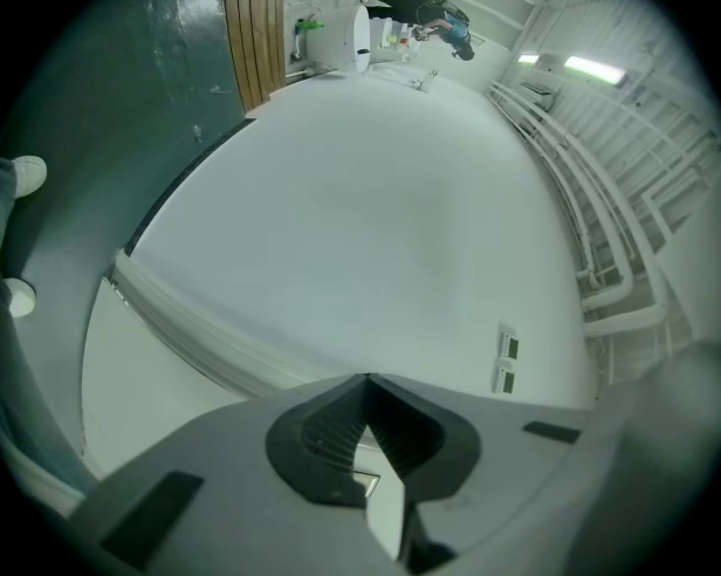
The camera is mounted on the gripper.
Question: I'd like the distance from the camera to the bare wall at [373, 206].
Answer: approximately 59.1 cm

Question: Check whether the distance from the camera to the surface at [451, 163] is below 40 cm.
Answer: no

Question: How far does the camera sit from the surface at [493, 232]?
Answer: approximately 65.5 cm

